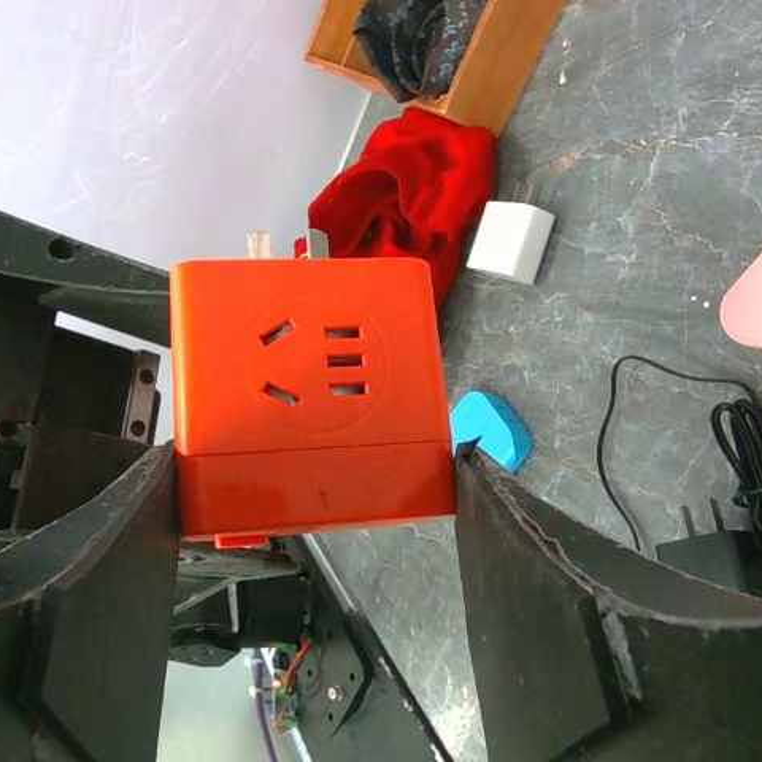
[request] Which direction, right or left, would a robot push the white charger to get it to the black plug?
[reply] right
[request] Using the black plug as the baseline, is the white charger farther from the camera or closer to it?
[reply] farther
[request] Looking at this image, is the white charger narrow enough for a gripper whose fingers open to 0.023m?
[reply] No.
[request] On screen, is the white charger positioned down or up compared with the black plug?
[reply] up
